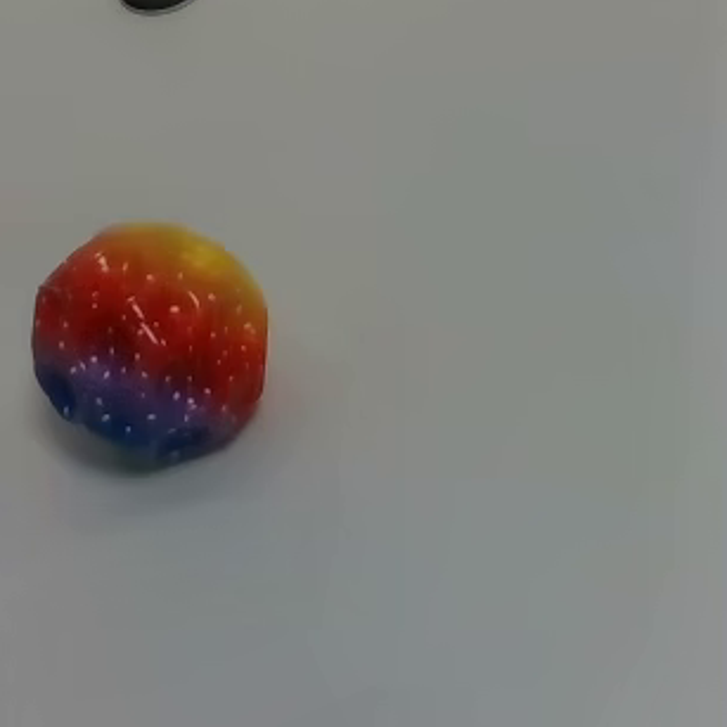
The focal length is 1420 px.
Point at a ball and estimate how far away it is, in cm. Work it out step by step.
Pixel: (152, 342)
Edge pixels: (149, 223), (149, 462)
Size in pixels = 462 − 223 = 239 px
True size ≈ 6.8 cm
Depth = focal length × true size ÷ size in pixels = 1420 × 6.8 ÷ 239 = 40.4 cm
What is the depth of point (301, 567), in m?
0.402
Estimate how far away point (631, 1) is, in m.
0.535
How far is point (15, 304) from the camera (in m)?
0.480
